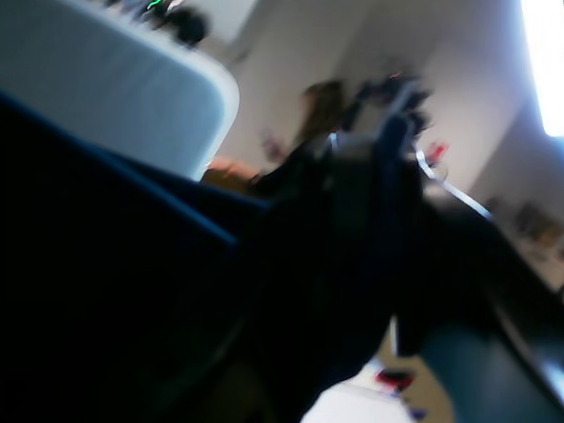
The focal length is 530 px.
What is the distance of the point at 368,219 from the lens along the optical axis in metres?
0.095

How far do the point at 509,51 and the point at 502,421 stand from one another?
14.225 feet

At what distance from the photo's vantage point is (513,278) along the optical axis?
6.9cm

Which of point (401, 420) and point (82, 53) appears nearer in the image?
point (82, 53)

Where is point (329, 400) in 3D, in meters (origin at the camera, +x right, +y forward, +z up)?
(0.095, 1.016, -0.355)

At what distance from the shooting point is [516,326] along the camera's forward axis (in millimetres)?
61

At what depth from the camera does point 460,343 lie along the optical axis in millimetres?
77

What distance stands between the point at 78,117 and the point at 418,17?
11.298ft

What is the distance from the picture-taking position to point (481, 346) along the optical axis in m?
0.068

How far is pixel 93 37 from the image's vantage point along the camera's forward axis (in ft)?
2.292

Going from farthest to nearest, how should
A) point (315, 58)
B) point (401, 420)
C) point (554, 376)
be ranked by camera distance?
1. point (315, 58)
2. point (401, 420)
3. point (554, 376)

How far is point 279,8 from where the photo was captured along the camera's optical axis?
3513 millimetres

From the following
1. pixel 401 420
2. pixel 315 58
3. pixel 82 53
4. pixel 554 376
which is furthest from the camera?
pixel 315 58

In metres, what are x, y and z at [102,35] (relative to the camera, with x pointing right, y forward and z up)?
(-0.223, 0.701, 0.225)

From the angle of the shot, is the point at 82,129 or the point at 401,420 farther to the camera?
the point at 401,420

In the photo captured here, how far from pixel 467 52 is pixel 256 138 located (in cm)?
173.1

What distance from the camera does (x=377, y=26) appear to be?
364.1 cm

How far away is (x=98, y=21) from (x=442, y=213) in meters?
0.704

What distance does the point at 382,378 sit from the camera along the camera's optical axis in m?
1.175

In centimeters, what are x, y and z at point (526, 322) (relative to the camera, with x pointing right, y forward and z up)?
(3.0, 6.1, -1.4)

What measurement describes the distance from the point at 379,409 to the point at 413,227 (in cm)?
106.3

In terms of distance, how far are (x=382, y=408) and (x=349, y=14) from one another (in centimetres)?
310.3

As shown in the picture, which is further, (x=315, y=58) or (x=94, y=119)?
(x=315, y=58)
